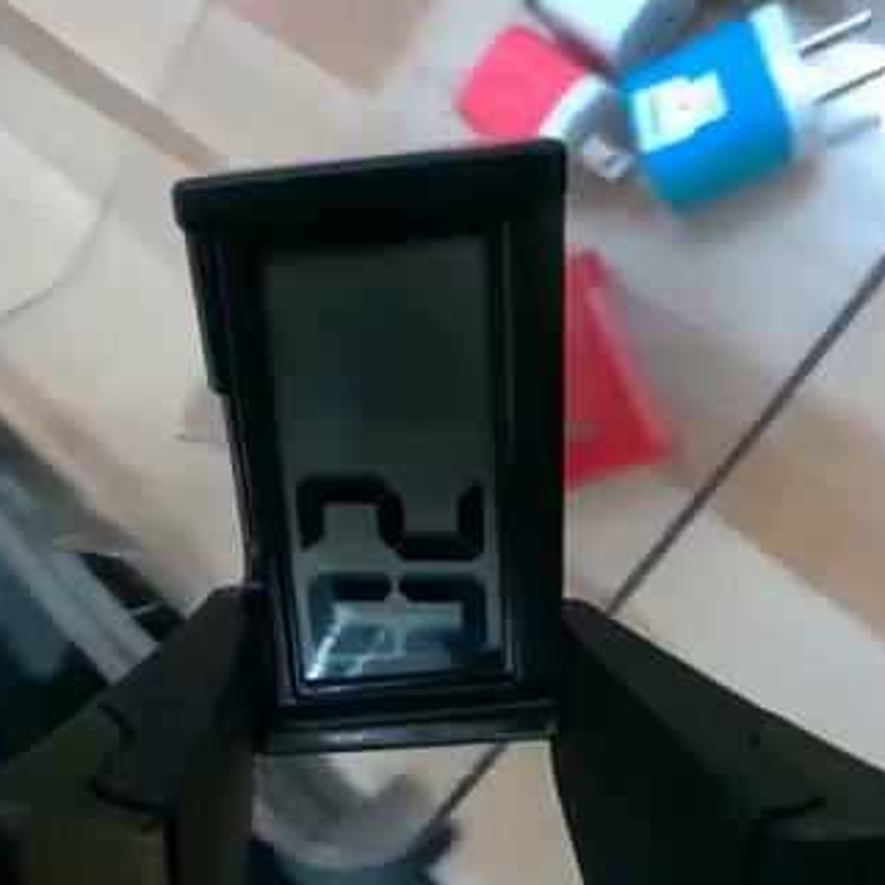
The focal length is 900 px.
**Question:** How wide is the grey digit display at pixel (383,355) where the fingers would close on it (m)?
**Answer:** Best guess: 0.02 m.

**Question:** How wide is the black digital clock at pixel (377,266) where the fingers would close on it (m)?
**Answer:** Best guess: 0.03 m.

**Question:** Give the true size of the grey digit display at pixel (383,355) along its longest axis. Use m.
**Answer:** I make the grey digit display at pixel (383,355) about 0.05 m.

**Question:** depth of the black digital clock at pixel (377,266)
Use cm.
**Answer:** Depth: 9 cm.

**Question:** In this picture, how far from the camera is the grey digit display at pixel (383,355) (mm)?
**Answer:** The camera is 94 mm from the grey digit display at pixel (383,355).

